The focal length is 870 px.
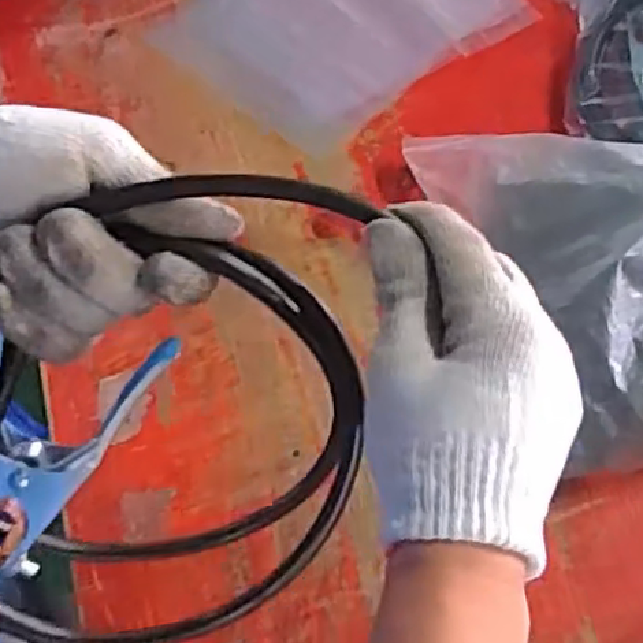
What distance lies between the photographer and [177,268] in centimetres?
37.5

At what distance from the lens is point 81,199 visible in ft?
1.23

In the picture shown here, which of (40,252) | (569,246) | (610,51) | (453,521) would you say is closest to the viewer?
(453,521)

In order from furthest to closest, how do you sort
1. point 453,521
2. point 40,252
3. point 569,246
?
point 569,246
point 40,252
point 453,521

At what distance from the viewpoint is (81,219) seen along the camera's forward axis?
0.36m

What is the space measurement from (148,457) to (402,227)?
0.43 m

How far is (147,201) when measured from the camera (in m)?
0.38

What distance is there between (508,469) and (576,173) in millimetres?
449

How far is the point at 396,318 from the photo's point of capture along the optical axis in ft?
1.15

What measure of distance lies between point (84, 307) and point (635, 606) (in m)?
0.48

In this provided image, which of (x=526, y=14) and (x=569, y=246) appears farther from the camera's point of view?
(x=526, y=14)

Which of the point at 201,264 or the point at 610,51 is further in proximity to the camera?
the point at 610,51

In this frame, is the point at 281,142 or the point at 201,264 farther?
the point at 281,142

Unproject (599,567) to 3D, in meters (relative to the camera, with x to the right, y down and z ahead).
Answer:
(0.213, 0.187, 0.663)

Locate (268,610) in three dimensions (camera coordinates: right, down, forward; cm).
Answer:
(-3.6, 21.1, 66.9)

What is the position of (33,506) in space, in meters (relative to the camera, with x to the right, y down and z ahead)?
(-0.134, 0.086, 0.439)

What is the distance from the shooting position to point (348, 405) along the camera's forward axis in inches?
16.84

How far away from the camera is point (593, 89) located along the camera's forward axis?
0.81 m

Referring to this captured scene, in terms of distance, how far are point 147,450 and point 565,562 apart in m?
0.34

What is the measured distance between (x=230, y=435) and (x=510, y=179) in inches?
12.46

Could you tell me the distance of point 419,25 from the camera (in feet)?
3.01

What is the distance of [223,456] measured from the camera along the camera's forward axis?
28.63 inches

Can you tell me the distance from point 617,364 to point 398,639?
38.4 cm
